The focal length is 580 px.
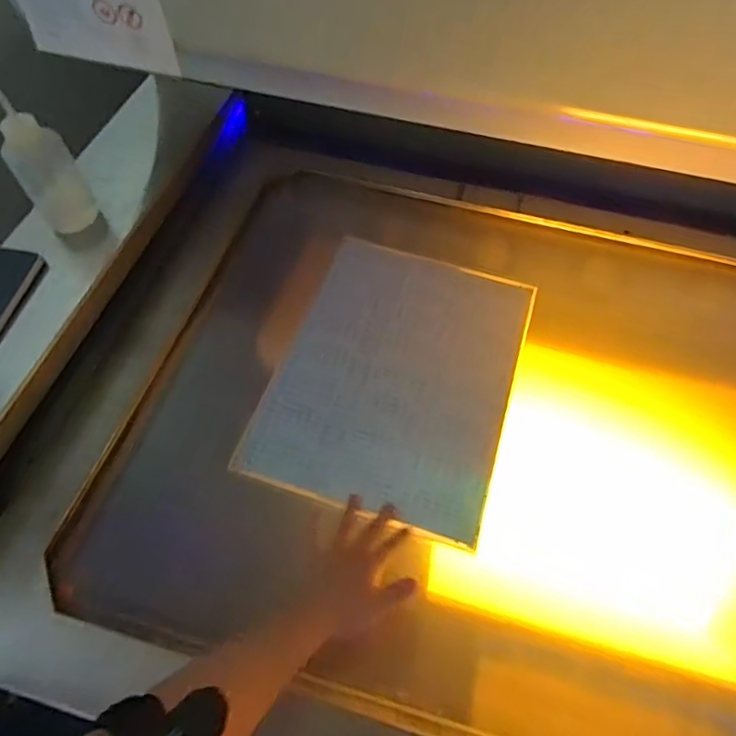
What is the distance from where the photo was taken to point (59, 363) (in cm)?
74.0

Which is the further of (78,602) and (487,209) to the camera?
(487,209)

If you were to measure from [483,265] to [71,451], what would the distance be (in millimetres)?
727

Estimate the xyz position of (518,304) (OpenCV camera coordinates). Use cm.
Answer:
(23.2, -10.1, 87.0)

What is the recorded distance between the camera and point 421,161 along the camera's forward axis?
3.339 feet

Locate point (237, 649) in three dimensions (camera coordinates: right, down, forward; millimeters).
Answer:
(-107, 230, 524)

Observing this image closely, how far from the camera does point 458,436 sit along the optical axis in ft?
2.546

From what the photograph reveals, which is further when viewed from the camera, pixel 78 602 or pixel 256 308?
pixel 256 308

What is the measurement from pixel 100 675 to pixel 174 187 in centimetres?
63.0

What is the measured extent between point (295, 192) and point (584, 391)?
624mm

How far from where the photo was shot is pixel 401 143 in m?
1.002

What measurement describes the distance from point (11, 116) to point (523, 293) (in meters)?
0.720

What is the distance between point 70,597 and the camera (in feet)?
2.384

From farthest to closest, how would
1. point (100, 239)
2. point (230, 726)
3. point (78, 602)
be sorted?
point (100, 239), point (78, 602), point (230, 726)

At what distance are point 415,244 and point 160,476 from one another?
1.898 feet

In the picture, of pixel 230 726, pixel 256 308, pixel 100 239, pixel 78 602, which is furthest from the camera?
pixel 256 308

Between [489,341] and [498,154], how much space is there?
1.264 ft

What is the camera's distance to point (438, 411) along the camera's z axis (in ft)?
2.590

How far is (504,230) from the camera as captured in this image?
1.044 meters

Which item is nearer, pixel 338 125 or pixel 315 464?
pixel 315 464

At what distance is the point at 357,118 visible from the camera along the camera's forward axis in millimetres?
979

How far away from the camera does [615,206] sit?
38.61 inches

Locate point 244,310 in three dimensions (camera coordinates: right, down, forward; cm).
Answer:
(-19.6, -9.7, 93.3)
